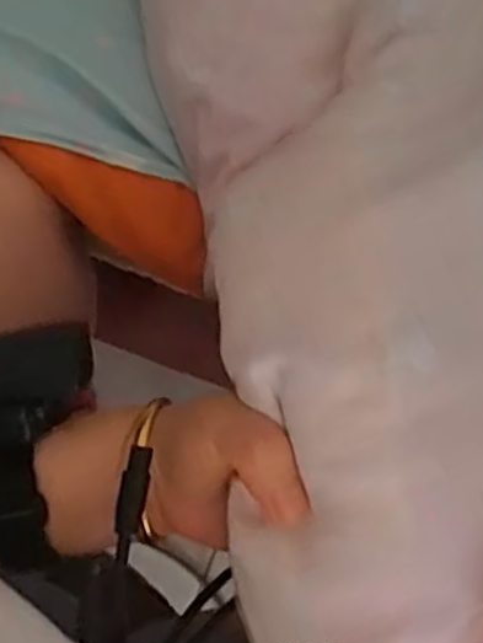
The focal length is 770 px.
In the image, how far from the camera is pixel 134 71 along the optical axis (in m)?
0.543

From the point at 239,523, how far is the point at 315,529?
0.039 meters

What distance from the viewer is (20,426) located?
1.116ft

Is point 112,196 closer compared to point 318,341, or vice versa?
point 318,341

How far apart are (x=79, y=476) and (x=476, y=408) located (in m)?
0.177

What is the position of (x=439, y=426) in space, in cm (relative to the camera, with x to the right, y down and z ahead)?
(6.9, 3.6, 26.5)

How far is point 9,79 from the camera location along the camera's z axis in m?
0.485

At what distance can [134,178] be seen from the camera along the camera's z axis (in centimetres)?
48.4

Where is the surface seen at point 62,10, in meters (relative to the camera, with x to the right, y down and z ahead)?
(-0.130, -0.226, 0.553)

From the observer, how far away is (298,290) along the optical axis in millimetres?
295

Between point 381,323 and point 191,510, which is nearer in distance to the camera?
point 381,323

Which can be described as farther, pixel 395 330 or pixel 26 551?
pixel 26 551

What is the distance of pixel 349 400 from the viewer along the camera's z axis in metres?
0.274

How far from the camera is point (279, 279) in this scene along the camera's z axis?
0.301m

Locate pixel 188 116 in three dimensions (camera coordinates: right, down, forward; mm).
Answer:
(-33, -128, 475)

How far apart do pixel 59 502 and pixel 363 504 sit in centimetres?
14.4

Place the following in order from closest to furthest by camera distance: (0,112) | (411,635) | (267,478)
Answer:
(411,635) < (267,478) < (0,112)

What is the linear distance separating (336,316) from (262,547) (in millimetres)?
90

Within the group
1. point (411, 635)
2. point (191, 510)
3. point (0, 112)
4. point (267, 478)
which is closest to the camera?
point (411, 635)

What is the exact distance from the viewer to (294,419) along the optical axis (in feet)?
0.938

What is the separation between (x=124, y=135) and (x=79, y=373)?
20.7cm

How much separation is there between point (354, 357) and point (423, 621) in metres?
0.090

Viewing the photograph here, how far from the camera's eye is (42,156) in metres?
0.477
